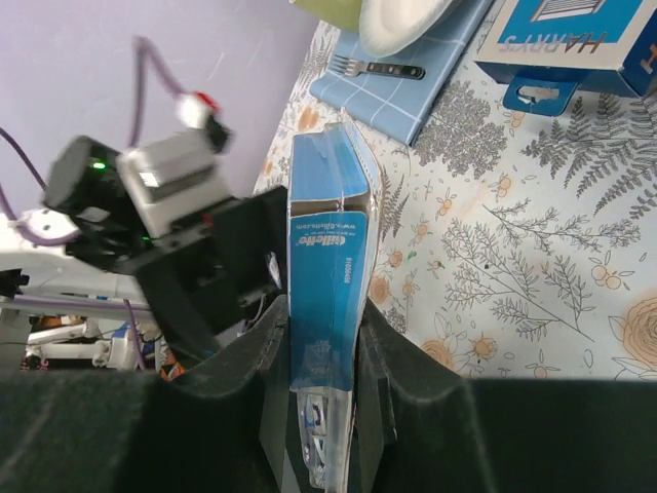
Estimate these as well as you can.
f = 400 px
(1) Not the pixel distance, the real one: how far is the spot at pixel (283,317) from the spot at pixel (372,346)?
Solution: around 31 millimeters
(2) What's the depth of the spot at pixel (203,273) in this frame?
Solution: around 281 millimeters
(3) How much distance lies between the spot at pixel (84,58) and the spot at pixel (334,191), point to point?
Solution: around 770 millimeters
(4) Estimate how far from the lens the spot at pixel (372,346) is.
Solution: around 95 millimeters
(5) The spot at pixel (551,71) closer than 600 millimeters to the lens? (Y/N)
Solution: Y
